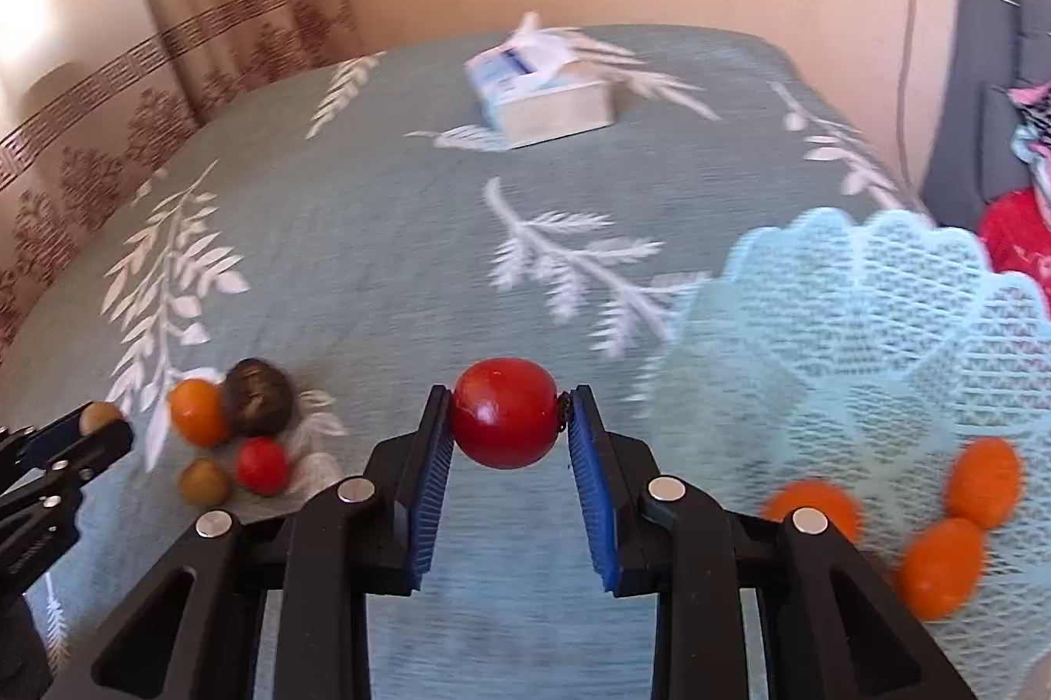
Question: Toward which side of the frame must the red fruit located at (505, 401) be moved to get to the dark wrinkled fruit located at (255, 387)? Say left or right.
Answer: left

Question: With the gripper fingers opening to 3 inches, is the red fruit located at (505, 401) narrow enough to fit between them? (Y/N)
Answer: Y

Question: Look at the dark wrinkled fruit located at (255, 387). Is the red fruit located at (505, 401) farther from the camera than that, or closer?
Answer: closer

